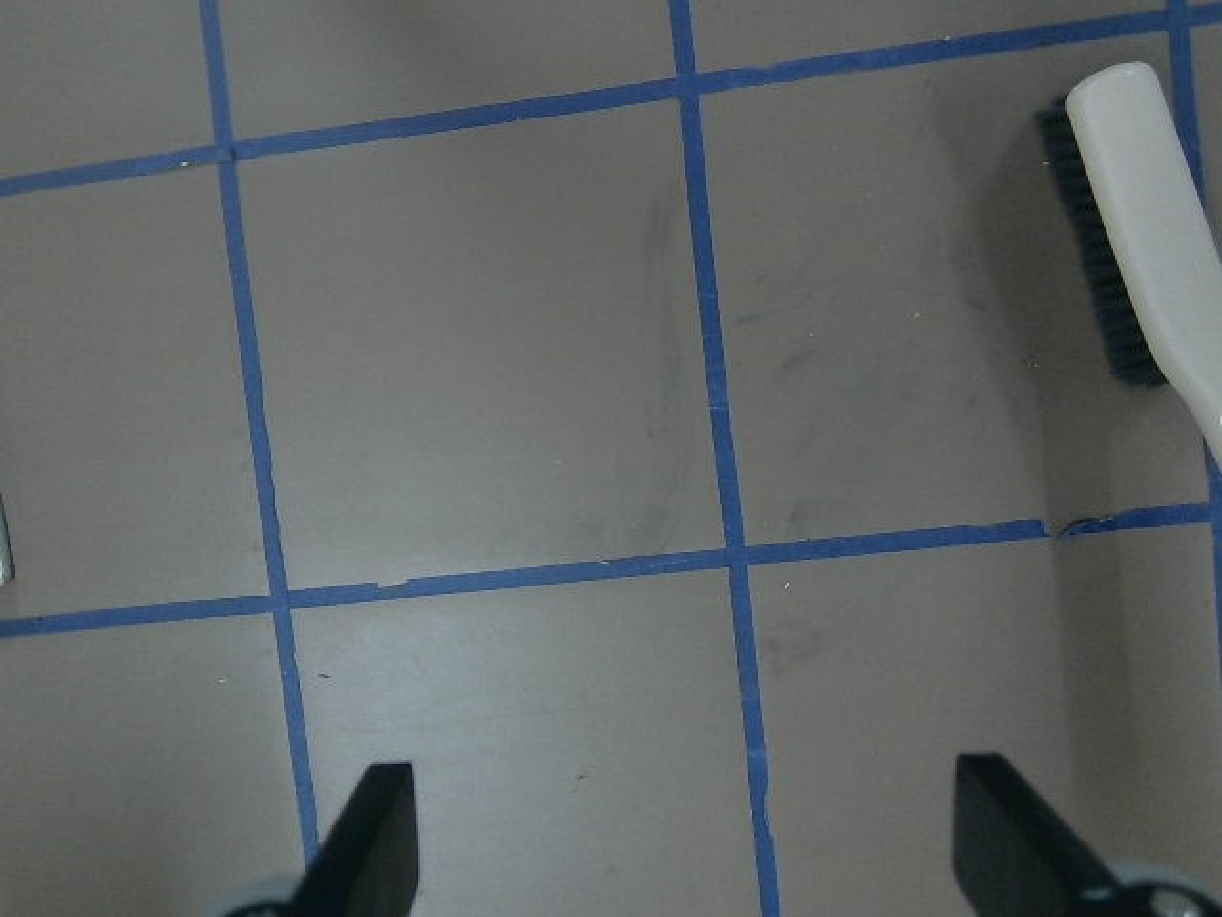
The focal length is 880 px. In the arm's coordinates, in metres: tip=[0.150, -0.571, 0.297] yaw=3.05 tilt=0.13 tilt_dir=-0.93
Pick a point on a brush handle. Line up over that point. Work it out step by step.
Brush handle: at (1142, 190)
Going straight down, the gripper lands at: (690, 571)
Offset right in the image ~ 0.198 m
Offset up in the image ~ 0.171 m
Image right, in the arm's axes = (cos(yaw), sin(yaw)) = (cos(3.05), sin(3.05)) = (-0.996, 0.091)
Image up, in the arm's axes = (-sin(yaw), cos(yaw)) = (-0.091, -0.996)
Move = offset right * image right + offset up * image up = 0.198 * (-0.996, 0.091) + 0.171 * (-0.091, -0.996) = (-0.213, -0.152) m
Target = tip + move = (0.150, -0.571) + (-0.213, -0.152) = (-0.063, -0.723) m
Distance to move = sqrt((-0.213)**2 + (-0.152)**2) = 0.262 m
Lined up before moving (within 0.02 m)? 0.262 >= 0.02, so no
